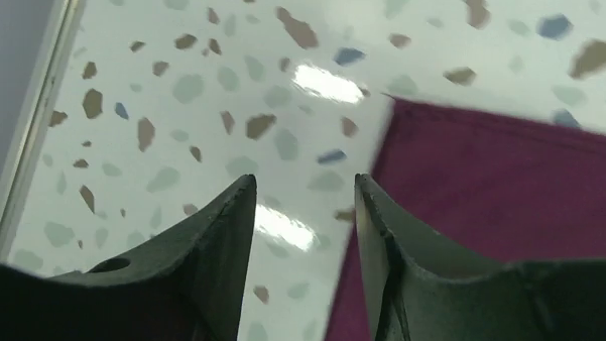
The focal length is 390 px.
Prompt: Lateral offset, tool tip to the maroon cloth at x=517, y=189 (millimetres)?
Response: 109 millimetres right to line up with the maroon cloth at x=517, y=189.

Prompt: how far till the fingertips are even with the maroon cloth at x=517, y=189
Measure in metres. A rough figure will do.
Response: 0.03 metres forward.

